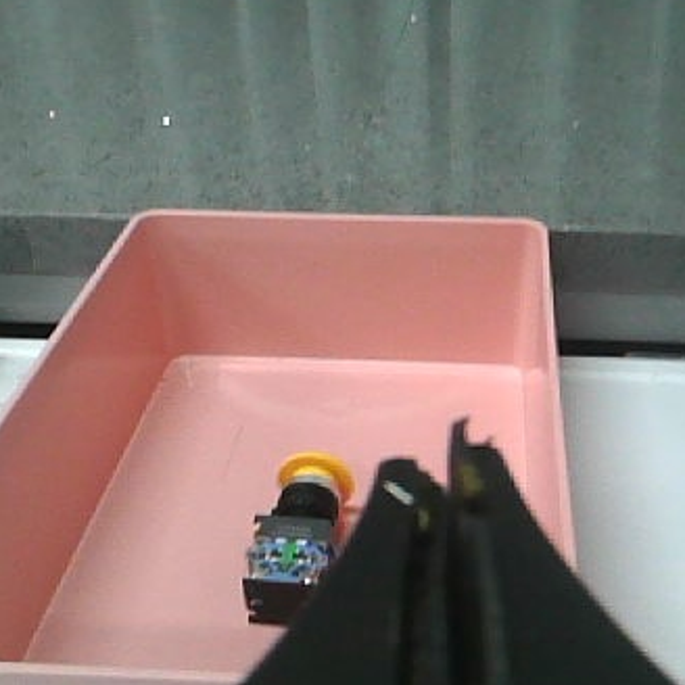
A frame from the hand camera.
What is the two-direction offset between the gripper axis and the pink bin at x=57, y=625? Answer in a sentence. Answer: Pointing the fingers straight at the pink bin calls for a shift of 16.7cm left and 24.5cm down.
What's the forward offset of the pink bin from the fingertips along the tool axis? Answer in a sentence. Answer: The axial distance from the jaws to the pink bin is 27.2cm.
